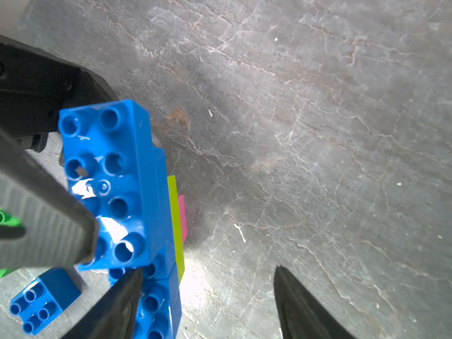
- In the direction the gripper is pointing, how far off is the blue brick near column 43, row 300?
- Roughly 2.5 centimeters.
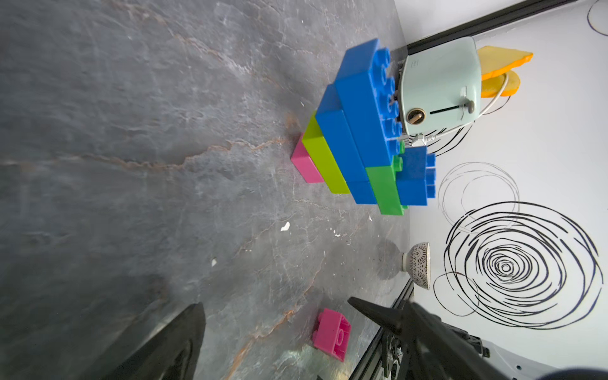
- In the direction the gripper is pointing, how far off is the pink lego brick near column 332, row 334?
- Roughly 5.4 centimeters.
